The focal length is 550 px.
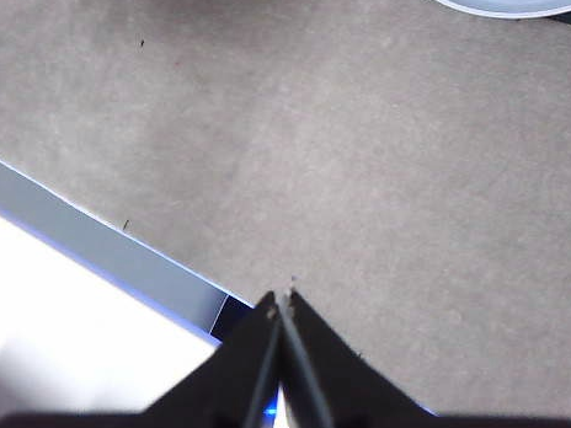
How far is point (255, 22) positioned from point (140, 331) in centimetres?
26.1

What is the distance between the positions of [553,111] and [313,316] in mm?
297

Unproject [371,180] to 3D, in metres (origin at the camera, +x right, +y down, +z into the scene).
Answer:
(0.060, -0.024, 0.387)

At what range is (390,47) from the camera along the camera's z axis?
0.395 m

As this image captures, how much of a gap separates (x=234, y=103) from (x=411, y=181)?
155 millimetres

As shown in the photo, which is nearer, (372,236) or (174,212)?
(372,236)

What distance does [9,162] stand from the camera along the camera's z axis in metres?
0.519

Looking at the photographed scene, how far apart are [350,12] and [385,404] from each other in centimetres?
37.5

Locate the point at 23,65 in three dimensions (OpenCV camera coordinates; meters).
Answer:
(-0.252, -0.143, 0.532)

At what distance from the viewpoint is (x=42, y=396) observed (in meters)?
0.462

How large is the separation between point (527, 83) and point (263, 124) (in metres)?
0.185

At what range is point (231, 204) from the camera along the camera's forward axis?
0.426 metres

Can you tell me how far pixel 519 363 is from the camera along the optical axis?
33.7 cm

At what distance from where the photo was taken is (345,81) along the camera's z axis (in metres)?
0.404

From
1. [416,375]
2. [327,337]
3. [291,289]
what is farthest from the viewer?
[291,289]

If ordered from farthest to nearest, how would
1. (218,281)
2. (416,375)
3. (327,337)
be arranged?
(218,281)
(416,375)
(327,337)

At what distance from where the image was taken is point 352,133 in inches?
15.61

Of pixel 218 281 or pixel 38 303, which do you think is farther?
pixel 38 303

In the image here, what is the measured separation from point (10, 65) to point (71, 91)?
8.8 centimetres

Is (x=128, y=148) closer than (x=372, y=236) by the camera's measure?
No

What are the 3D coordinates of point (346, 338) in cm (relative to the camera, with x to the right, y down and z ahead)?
(4.1, 8.5, 37.9)

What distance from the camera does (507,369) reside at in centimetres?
33.9

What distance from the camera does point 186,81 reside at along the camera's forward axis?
458 millimetres
